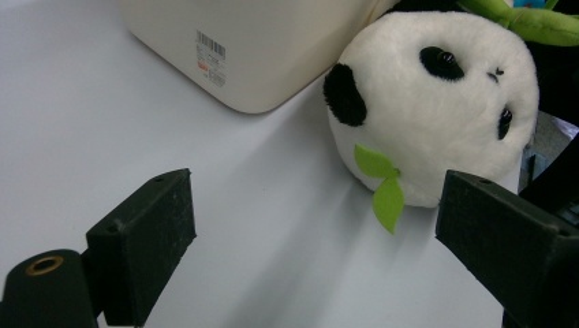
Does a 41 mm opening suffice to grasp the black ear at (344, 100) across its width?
yes

